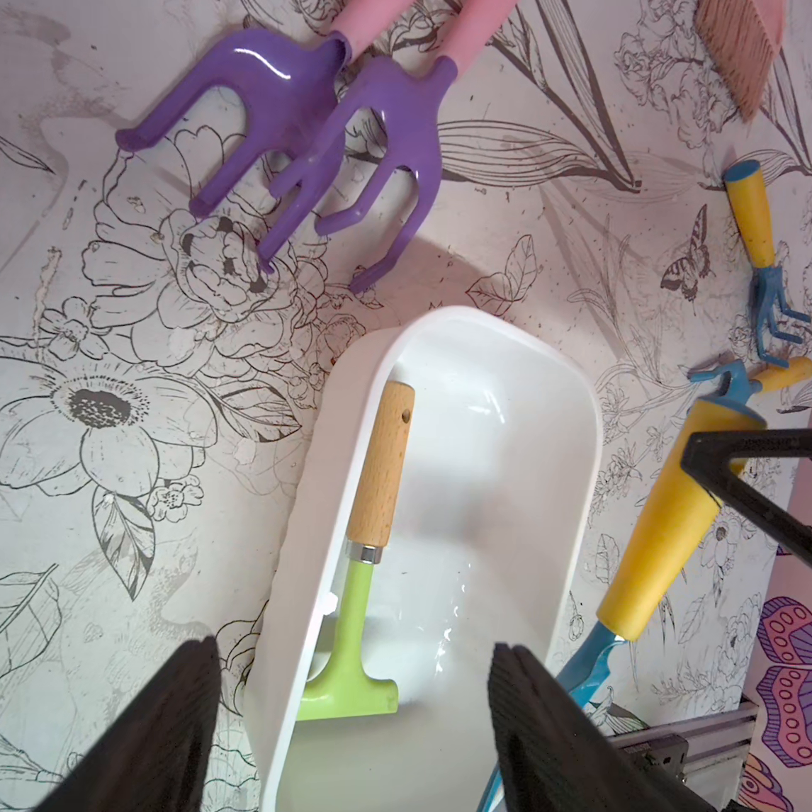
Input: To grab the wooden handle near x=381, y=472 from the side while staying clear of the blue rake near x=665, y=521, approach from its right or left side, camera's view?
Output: Left
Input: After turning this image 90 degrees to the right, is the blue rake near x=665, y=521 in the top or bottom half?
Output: Bottom
